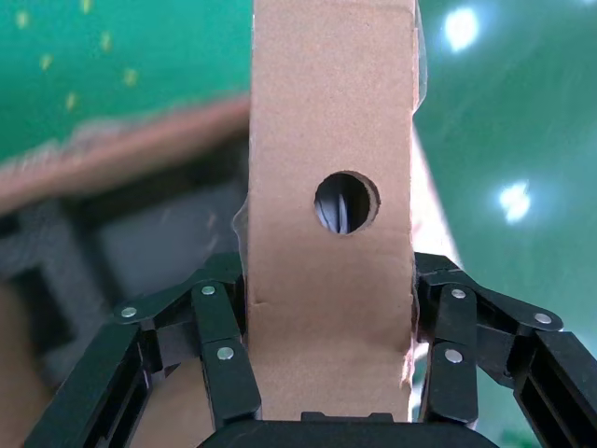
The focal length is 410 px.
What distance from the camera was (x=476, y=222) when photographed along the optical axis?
69.2 cm

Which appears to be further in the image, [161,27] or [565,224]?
[565,224]

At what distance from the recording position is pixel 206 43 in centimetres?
55.5

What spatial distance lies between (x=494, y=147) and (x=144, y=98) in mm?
564

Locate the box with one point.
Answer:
[328, 215]

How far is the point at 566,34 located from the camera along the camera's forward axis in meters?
0.718

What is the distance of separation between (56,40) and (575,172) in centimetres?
85.4

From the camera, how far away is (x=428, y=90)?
2.153 ft

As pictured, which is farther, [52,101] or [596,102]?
[596,102]

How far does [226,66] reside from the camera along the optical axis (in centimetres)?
56.2

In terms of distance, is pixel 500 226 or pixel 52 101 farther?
pixel 500 226

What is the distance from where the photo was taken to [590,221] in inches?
29.65

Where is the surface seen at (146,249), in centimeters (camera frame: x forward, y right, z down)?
(57.1, -21.2, 3.6)

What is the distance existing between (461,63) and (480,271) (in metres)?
0.351

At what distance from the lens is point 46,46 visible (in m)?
0.509

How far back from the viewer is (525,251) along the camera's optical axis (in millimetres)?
724

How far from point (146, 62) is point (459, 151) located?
498 mm

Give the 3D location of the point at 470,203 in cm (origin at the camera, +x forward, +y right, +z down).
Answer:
(68.8, 29.3, -3.6)
